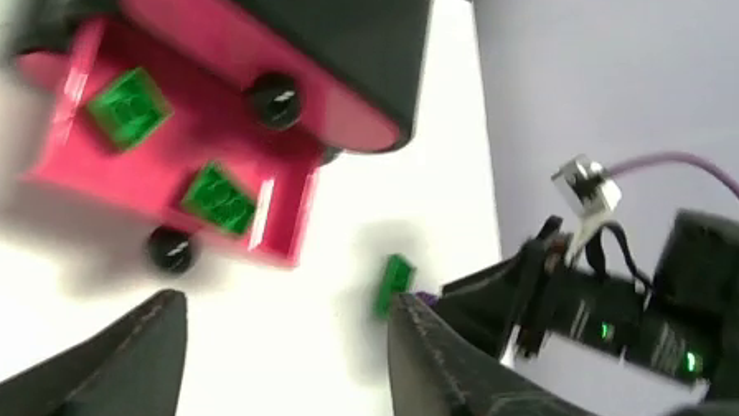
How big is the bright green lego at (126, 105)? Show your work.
True size ≈ 3.2 cm
Endpoints: (111, 86), (149, 133)
Size in the image = √((149 − 111)² + (133 − 86)²) = 60 px
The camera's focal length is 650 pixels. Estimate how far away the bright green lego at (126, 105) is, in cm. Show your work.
Distance from the camera = focal length × true size ÷ size in the image = 650 × 3.2 ÷ 60 = 34.7 cm
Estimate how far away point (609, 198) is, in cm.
46.0
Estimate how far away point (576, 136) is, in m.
0.80
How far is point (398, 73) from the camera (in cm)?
36.3
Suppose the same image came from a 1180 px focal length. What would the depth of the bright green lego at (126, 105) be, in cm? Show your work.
Distance from the camera = focal length × true size ÷ size in the image = 1180 × 3.2 ÷ 60 = 62.9 cm
